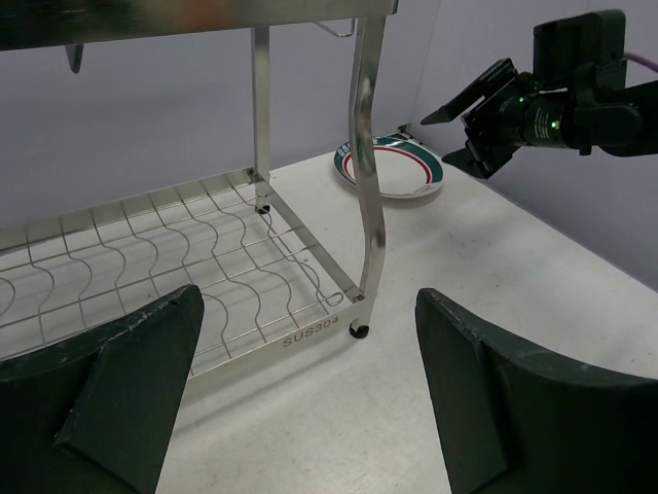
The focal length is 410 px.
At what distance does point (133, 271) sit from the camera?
20.77 inches

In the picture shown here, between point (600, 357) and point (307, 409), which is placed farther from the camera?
point (600, 357)

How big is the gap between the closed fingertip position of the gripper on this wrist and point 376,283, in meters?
0.287

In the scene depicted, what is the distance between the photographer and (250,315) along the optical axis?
1.614 ft

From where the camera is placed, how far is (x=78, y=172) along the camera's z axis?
55.7 cm

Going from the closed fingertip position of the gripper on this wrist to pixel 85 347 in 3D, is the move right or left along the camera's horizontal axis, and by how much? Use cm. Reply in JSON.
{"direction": "left", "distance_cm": 4.6}

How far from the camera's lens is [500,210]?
2.259 ft

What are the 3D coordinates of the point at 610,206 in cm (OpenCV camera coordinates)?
(45.2, -7.0, 62.5)

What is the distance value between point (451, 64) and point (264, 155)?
1.465 ft

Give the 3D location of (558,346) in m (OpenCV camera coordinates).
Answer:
(0.293, 0.118, 0.493)

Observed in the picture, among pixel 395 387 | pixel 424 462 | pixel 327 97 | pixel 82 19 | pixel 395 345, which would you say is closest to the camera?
pixel 82 19

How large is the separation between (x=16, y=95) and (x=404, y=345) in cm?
53.9

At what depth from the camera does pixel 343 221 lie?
634 mm

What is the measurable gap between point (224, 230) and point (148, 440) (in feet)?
1.671

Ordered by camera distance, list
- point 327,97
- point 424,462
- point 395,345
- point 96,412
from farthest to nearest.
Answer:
point 327,97, point 395,345, point 424,462, point 96,412

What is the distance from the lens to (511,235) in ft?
2.104

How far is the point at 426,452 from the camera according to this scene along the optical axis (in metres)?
0.392

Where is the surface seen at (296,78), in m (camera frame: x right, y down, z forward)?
(-0.041, -0.283, 0.661)

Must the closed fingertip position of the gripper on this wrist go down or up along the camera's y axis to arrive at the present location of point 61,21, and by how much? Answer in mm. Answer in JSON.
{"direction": "up", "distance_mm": 114}

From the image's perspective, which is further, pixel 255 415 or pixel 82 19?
pixel 255 415

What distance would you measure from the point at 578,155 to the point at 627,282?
0.209m

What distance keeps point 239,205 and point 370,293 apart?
0.302m

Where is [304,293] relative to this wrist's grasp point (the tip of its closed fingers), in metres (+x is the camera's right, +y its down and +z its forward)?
(-0.016, 0.039, 0.374)

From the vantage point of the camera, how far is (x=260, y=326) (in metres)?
0.478

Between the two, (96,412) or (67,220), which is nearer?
(96,412)

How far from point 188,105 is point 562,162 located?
1.978 ft

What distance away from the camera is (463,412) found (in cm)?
9.8
